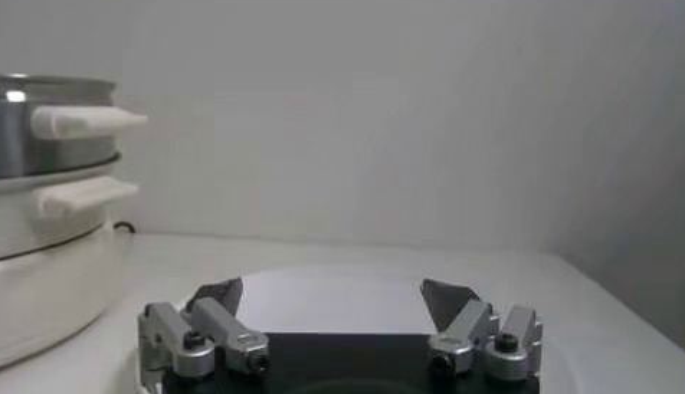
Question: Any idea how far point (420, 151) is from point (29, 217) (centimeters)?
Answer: 49.5 cm.

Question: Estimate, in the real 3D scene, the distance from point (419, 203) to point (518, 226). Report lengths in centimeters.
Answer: 14.5 cm.

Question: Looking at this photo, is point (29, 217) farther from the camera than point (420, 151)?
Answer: No.

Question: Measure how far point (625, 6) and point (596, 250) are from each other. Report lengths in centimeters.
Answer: 33.2 cm.

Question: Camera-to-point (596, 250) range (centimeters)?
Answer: 70.6 cm.

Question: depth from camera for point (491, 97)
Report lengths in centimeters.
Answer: 66.3 cm.

